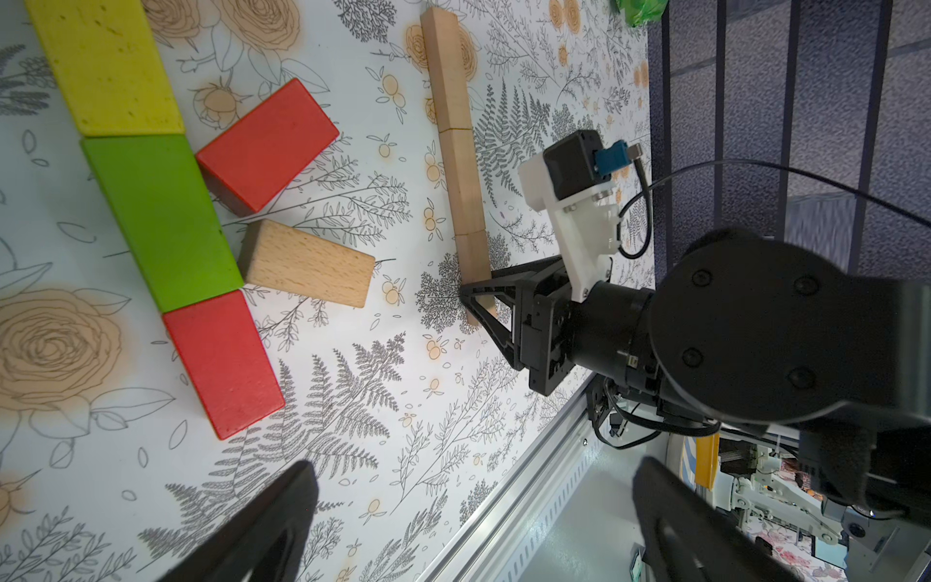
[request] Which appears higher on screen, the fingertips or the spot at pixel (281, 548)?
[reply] The fingertips.
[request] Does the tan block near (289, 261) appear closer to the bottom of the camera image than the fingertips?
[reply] No.
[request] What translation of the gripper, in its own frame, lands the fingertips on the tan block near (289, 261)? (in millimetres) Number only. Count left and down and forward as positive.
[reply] 87, -28, 84
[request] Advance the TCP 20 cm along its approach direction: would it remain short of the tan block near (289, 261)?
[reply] No.
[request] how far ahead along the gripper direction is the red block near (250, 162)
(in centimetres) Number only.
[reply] 9.0
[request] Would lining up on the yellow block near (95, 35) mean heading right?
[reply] No.
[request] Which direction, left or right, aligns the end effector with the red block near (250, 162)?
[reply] left
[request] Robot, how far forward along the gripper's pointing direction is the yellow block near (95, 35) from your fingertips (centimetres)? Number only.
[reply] 7.3
